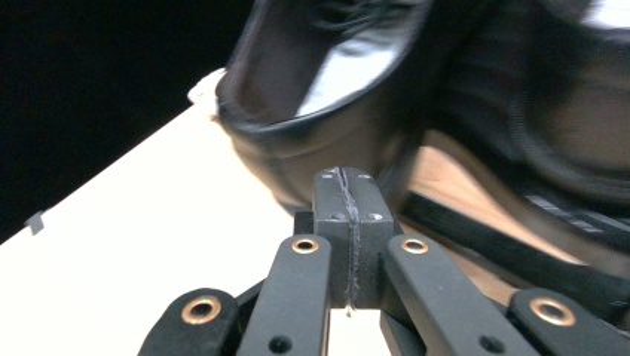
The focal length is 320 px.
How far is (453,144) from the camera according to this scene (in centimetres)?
18.7

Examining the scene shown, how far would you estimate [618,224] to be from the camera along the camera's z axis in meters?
0.127

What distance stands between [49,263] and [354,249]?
448 mm

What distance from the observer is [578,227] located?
13.3 centimetres

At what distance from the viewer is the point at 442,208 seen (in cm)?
26.1

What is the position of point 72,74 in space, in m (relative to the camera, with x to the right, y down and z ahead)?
(-0.585, -0.249, 0.774)

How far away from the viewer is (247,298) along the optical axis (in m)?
0.066

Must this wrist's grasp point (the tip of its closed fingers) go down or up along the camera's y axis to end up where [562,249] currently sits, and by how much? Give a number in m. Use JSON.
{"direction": "down", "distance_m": 0.025}

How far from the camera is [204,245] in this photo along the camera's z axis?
0.326m

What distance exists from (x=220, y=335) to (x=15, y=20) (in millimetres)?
954

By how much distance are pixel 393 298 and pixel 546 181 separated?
114 millimetres

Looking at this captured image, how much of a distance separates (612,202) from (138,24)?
101.0 cm

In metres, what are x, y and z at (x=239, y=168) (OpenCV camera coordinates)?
(-0.089, -0.011, 0.389)

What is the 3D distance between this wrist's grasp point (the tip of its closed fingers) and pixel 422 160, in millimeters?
223

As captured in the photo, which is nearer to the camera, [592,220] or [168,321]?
[168,321]

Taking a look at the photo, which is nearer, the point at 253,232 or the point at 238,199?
the point at 253,232

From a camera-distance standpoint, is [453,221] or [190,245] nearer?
[453,221]

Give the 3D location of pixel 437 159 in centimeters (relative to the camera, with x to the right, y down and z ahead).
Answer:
(11.9, -1.8, 31.0)

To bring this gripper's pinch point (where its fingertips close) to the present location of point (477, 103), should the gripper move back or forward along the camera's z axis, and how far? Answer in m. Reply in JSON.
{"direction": "forward", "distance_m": 0.066}

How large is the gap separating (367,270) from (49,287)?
0.420 meters

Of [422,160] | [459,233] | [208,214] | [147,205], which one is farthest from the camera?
[147,205]

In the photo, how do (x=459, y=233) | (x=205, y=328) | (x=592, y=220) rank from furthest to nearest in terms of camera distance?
1. (x=459, y=233)
2. (x=592, y=220)
3. (x=205, y=328)

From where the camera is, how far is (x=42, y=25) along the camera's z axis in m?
0.714

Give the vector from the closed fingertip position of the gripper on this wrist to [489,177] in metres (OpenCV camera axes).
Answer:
(0.083, -0.007, 0.055)

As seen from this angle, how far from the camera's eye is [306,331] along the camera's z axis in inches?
1.91

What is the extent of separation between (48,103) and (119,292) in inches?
26.68

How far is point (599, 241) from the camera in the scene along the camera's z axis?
0.129m
